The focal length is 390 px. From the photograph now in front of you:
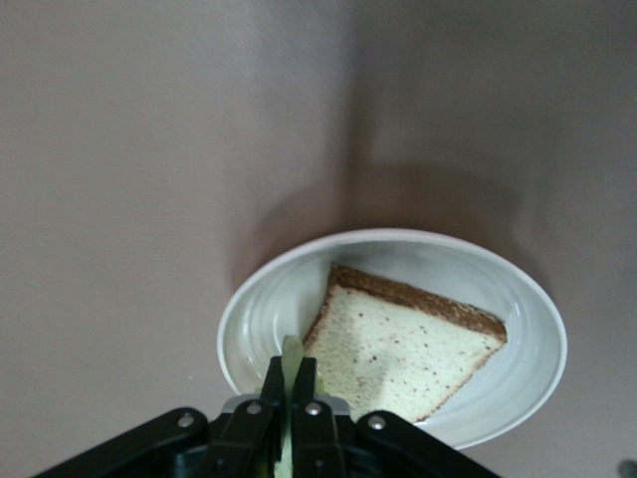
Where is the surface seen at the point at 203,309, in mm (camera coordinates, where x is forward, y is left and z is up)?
(252, 77, -45)

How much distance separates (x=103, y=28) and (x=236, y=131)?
0.223 feet

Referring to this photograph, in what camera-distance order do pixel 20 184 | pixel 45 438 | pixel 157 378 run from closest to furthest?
pixel 20 184
pixel 157 378
pixel 45 438

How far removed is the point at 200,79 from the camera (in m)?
0.169

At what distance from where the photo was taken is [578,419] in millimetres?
279

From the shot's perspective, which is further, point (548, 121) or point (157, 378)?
point (157, 378)

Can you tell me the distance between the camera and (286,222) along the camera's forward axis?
0.207 metres

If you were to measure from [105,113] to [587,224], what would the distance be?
0.792ft

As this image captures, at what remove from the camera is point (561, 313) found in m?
0.223

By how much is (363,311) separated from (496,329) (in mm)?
77

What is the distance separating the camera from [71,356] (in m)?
0.299

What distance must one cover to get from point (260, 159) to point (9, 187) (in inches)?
5.79

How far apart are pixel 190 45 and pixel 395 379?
21.8 centimetres

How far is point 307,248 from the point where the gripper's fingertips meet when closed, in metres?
0.059

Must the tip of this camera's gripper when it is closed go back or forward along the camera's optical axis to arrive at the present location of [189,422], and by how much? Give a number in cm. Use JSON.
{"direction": "back", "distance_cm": 5.5}

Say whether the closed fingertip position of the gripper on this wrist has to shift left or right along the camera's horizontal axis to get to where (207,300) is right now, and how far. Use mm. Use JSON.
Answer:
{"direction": "left", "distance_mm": 62}

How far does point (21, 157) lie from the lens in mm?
201

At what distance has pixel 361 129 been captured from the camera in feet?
0.573

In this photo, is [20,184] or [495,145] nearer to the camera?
[495,145]

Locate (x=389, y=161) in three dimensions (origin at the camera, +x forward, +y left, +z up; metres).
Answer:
(0.182, -0.032, 0.037)

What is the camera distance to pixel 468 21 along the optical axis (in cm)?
14.5

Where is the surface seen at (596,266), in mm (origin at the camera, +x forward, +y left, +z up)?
(203, -147, -14)

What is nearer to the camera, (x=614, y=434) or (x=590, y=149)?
(x=590, y=149)

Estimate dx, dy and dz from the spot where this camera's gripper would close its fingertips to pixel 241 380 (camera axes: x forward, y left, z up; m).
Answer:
(0.092, 0.042, -0.034)

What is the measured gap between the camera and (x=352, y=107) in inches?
6.66

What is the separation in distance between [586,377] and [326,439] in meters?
0.233

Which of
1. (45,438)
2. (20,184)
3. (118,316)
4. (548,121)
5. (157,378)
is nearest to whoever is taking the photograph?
(548,121)
